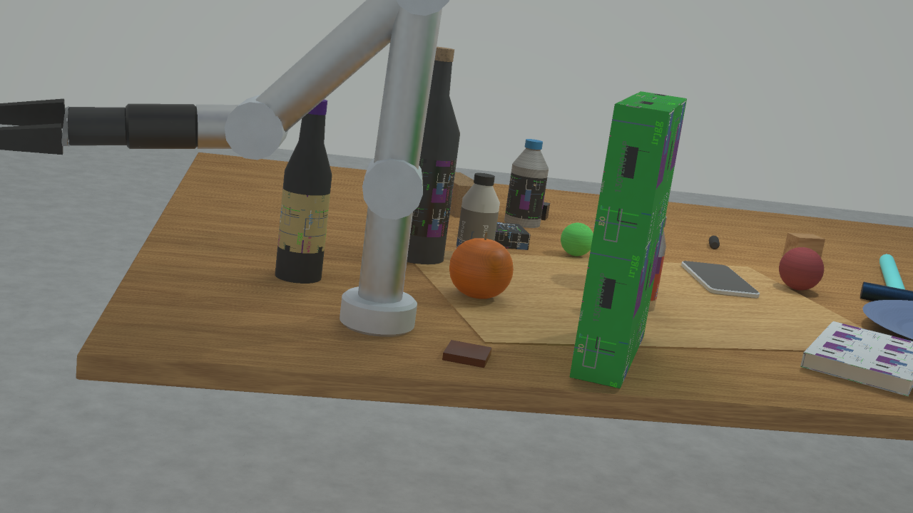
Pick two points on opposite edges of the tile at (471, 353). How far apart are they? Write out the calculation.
Physical span ≈ 4.8 cm
Edge pixels: (445, 349), (488, 357)
Apparent span = sqrt((488 - 445)^2 + (357 - 349)^2) = 44 px
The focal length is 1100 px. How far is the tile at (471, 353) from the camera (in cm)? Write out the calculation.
Depth = focal length * physical span / apparent span = 1100 * 4.8 / 44 = 120.0 cm
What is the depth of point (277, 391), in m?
1.103
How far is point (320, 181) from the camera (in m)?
1.366
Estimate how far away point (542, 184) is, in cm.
187.9
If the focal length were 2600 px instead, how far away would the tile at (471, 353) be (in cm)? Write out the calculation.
Depth = focal length * physical span / apparent span = 2600 * 4.8 / 44 = 283.6 cm
